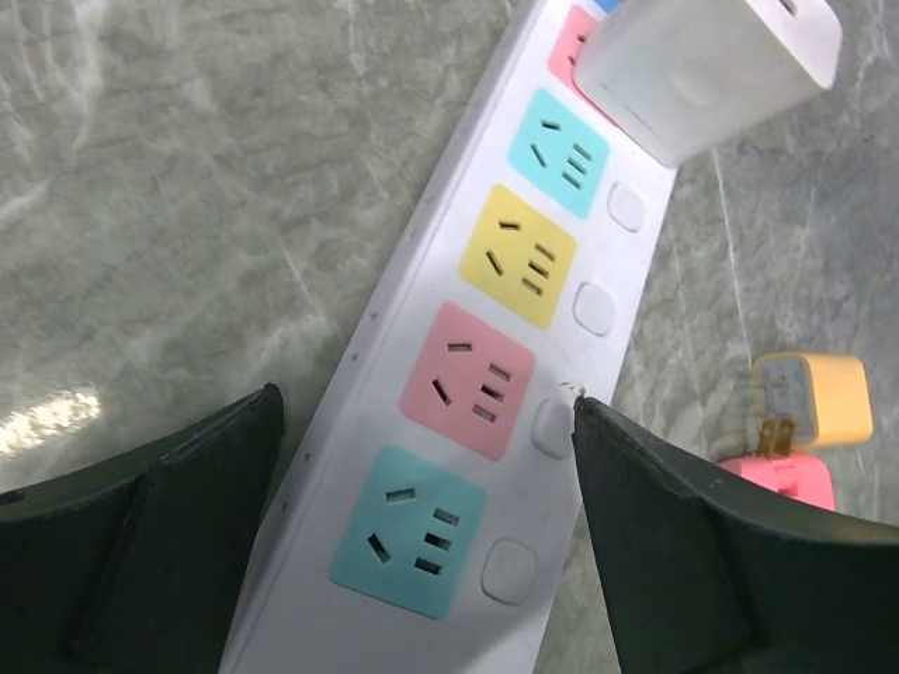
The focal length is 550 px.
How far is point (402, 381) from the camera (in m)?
0.142
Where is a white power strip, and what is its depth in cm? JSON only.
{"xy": [413, 539], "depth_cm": 13.7}
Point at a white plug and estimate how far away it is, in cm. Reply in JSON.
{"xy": [684, 73], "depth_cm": 16.9}
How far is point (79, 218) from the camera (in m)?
0.139
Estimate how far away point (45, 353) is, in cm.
13.2
